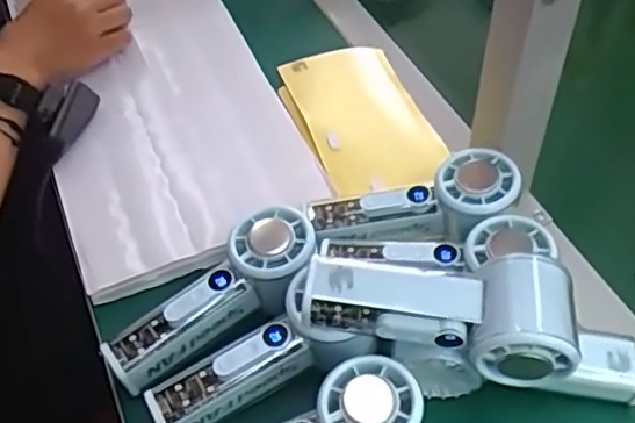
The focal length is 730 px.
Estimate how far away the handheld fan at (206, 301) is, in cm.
46.4
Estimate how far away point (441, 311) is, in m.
0.396
